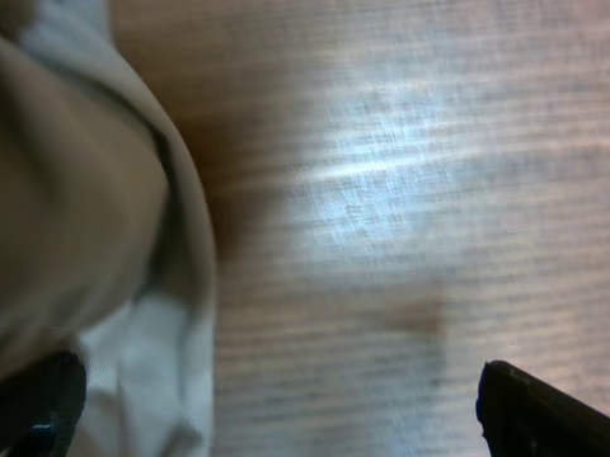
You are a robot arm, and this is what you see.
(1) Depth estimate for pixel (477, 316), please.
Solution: 11.6 cm
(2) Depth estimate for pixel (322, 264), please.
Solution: 11.0 cm
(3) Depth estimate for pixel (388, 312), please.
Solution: 11.4 cm
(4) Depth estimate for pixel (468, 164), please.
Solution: 10.9 cm
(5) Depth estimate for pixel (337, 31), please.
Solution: 10.1 cm
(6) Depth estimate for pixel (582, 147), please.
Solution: 11.1 cm
